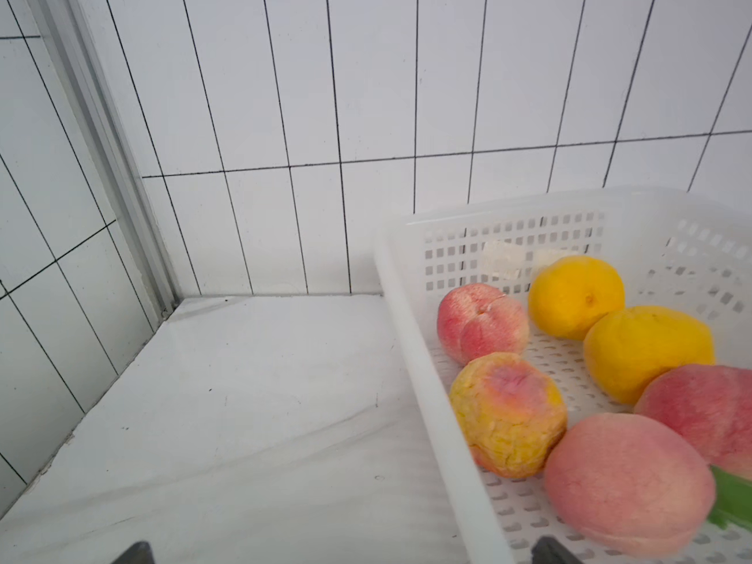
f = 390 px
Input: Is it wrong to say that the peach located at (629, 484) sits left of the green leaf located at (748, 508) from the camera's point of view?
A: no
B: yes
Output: A
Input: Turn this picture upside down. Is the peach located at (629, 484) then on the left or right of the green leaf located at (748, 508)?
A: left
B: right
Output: B
